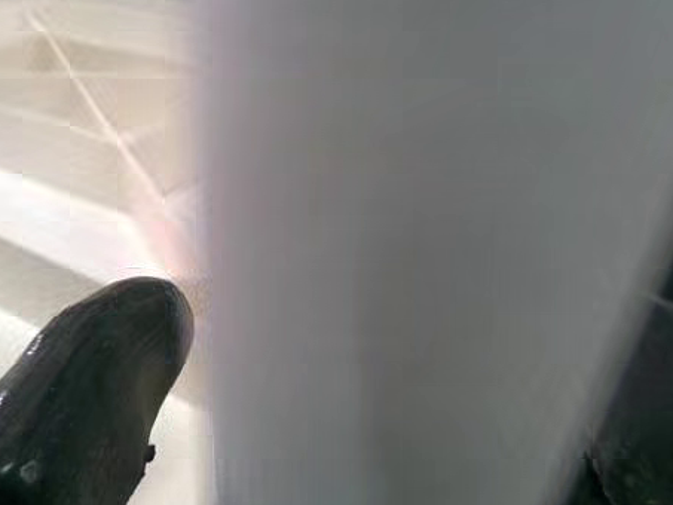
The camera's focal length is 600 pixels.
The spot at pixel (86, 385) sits 6.4 cm from the camera.
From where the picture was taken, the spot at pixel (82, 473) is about 6.3 cm away.
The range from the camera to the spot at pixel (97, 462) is 6.6 cm.
